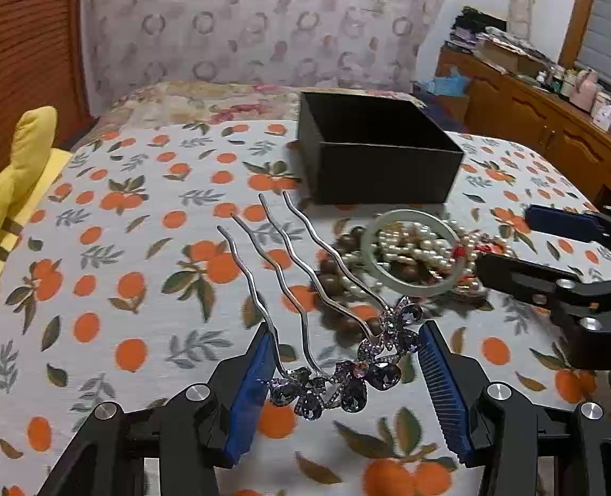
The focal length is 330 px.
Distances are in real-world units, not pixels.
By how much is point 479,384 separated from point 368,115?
0.32 meters

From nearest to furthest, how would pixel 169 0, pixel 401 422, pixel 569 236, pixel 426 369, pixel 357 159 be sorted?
pixel 426 369 → pixel 401 422 → pixel 569 236 → pixel 357 159 → pixel 169 0

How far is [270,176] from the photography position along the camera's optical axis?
0.972 ft

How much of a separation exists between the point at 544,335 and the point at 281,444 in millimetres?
192

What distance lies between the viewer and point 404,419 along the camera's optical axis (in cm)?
14.7

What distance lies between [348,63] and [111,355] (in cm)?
221.8

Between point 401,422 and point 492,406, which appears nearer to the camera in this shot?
point 492,406

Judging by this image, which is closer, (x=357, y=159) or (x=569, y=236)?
(x=569, y=236)

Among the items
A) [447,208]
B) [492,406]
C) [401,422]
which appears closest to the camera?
[492,406]

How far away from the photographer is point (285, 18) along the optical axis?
1.66 meters

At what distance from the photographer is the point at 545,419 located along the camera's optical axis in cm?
5.8

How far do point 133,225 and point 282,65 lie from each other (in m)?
2.01

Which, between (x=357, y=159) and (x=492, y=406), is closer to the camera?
(x=492, y=406)

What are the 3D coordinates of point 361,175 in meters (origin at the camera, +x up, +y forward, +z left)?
(0.058, 0.253, -0.043)

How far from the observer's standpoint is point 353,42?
5.984ft

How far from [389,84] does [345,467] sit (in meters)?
2.36

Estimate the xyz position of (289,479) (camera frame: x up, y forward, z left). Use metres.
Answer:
(-0.105, 0.123, 0.011)

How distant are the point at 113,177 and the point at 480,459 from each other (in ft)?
1.14

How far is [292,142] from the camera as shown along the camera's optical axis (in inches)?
13.77

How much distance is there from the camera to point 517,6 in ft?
4.47

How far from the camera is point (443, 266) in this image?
202 millimetres

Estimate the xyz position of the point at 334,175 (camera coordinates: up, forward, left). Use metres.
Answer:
(0.056, 0.250, -0.022)

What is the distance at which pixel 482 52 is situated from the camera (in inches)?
61.03
